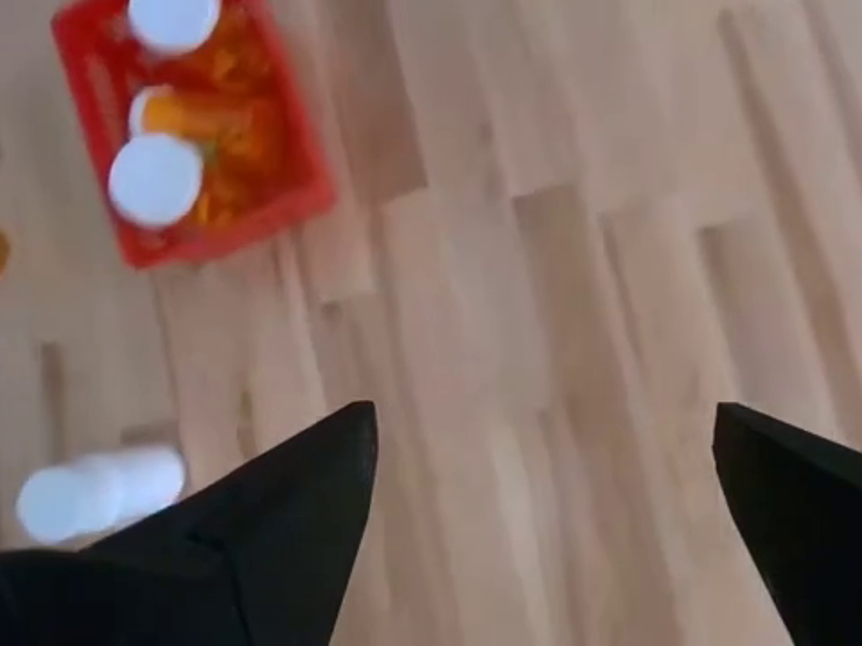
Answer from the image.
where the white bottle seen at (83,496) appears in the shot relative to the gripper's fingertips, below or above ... below
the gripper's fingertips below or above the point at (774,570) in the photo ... above
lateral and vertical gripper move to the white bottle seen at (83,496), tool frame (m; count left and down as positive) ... 0.210, 0.119
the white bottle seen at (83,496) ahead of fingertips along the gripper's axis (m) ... 0.134
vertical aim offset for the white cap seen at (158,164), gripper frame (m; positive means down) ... -0.030
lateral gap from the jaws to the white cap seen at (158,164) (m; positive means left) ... 0.177
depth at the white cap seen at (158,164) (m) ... 0.284
